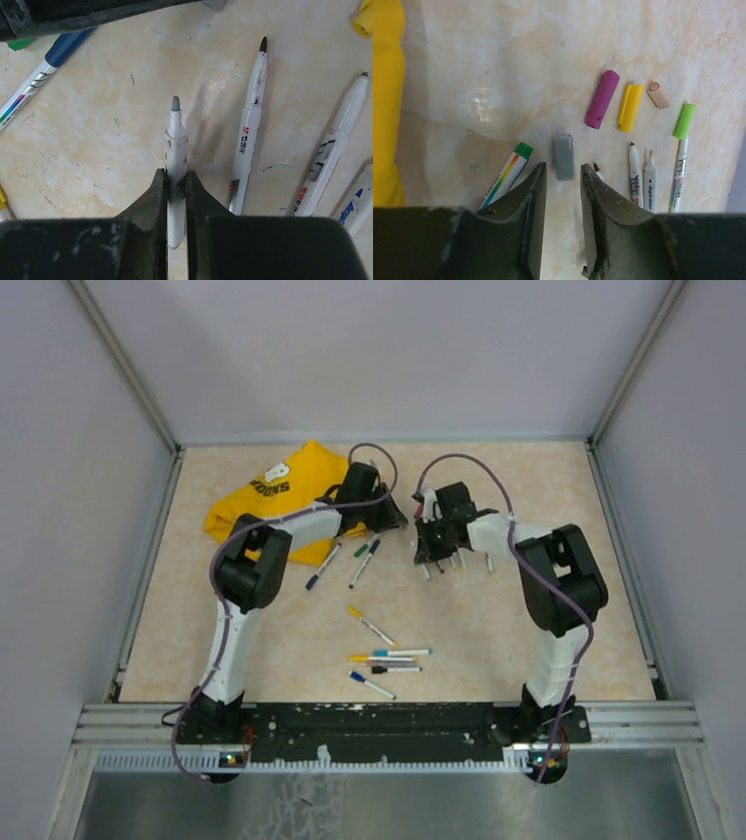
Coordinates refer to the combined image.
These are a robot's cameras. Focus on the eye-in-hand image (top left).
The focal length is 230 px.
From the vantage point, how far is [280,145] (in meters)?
0.13

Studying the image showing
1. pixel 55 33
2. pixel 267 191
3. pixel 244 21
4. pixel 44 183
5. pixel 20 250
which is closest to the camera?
pixel 20 250

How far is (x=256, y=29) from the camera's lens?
4.61 inches

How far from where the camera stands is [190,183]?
11.4cm

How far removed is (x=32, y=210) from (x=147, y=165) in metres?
0.14

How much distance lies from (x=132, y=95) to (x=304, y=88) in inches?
4.00

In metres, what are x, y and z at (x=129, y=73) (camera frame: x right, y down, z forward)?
(-0.036, -0.044, 0.145)

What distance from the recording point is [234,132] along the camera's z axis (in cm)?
13.6

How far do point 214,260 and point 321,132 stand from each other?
4.48 inches

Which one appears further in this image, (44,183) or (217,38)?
(44,183)

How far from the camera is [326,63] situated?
0.11 meters

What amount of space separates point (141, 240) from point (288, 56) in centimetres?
11.3

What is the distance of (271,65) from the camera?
0.12m

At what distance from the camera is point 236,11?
0.12 metres

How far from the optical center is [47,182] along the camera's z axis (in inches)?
7.78

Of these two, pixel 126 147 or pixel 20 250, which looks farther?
pixel 126 147

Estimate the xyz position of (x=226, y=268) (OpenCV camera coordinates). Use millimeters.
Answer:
(5, 17, 31)

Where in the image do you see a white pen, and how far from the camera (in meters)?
(177,137), 0.112 meters

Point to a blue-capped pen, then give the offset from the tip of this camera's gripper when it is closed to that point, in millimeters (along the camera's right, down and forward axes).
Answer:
(58,55), offset (-79, -76, -2)
